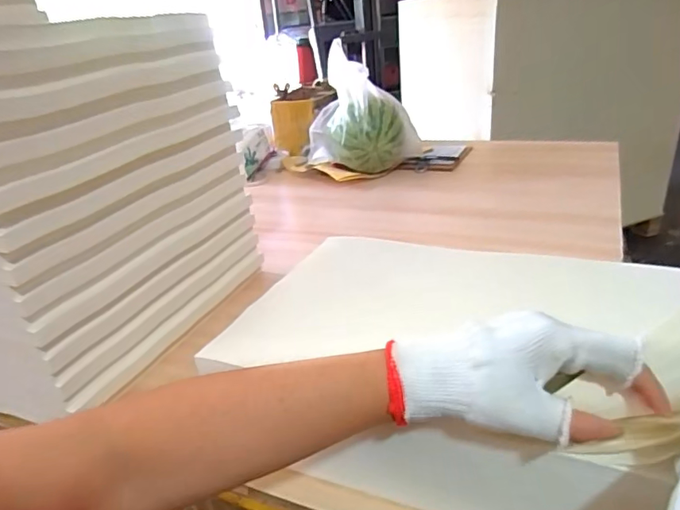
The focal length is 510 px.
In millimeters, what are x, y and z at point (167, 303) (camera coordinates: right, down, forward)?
(-208, 59, 608)

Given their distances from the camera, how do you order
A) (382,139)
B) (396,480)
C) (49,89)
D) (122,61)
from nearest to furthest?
(396,480)
(49,89)
(122,61)
(382,139)

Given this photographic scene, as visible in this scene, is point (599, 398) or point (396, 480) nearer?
point (599, 398)

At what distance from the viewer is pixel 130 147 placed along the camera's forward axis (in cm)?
52.9

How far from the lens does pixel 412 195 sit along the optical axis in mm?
1044

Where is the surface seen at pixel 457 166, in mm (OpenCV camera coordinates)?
(275, -205, 1201)

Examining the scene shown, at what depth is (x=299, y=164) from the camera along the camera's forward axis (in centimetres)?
124.9

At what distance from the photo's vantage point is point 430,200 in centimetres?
100.1

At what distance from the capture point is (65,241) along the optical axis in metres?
0.47

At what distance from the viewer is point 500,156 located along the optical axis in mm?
1246

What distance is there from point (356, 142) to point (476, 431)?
872mm

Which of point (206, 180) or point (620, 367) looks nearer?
point (620, 367)

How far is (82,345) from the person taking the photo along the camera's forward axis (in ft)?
1.64

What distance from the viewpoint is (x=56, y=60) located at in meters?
0.45

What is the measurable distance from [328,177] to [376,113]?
17.7cm

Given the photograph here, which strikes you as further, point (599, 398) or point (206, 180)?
point (206, 180)

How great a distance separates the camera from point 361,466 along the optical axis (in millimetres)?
400

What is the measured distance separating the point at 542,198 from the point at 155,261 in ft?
2.38

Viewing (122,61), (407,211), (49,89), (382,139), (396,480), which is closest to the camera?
(396,480)

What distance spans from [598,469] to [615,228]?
24.63 inches

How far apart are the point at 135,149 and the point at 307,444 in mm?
373

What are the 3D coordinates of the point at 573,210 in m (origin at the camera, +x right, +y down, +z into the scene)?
(0.410, -0.076, 0.898)

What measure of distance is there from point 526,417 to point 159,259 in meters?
0.45
